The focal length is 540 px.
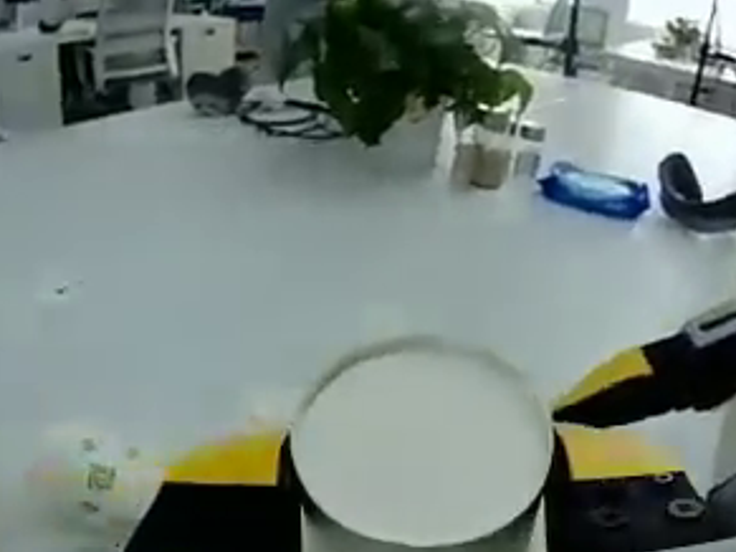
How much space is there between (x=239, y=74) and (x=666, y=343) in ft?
3.69

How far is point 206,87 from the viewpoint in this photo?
1055 mm

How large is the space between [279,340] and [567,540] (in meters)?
0.43

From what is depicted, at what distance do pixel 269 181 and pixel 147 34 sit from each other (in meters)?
2.47

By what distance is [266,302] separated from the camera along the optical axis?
0.54 metres

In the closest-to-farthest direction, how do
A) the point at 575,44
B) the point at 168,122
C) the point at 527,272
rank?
1. the point at 527,272
2. the point at 168,122
3. the point at 575,44

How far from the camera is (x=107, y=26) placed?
97.36 inches

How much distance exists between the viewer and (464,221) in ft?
2.38

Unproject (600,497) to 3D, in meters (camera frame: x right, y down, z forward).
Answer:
(0.037, 0.039, 0.078)

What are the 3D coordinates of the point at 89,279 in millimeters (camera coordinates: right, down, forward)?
(-307, 15, 538)

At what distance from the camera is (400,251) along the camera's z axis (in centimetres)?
64.0

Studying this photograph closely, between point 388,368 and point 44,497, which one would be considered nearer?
point 388,368

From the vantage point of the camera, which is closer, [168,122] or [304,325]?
[304,325]

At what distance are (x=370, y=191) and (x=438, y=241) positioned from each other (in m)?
0.17

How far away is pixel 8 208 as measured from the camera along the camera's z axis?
2.158ft

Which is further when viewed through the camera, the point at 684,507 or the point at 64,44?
the point at 64,44

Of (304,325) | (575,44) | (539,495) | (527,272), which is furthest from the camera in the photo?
(575,44)

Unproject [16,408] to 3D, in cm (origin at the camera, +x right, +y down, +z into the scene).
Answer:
(-29.1, 12.3, 36.7)

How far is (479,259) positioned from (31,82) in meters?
2.65

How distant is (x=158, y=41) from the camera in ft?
8.91

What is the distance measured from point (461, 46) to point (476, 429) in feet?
2.43

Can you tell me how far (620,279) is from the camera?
0.60m

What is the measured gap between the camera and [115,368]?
1.409 ft
